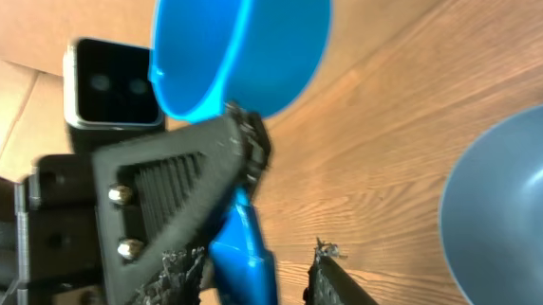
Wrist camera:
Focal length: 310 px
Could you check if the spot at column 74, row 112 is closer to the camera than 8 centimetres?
No.
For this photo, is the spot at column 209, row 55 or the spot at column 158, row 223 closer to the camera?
spot at column 158, row 223
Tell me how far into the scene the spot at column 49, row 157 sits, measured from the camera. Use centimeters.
11.8
